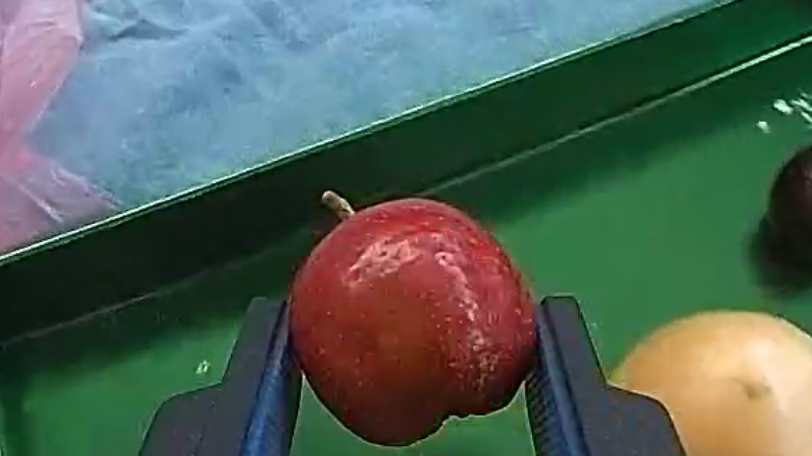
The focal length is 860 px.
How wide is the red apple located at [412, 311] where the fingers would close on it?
It's about 3.0 cm across.

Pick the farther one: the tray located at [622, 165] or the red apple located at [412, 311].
That would be the tray.

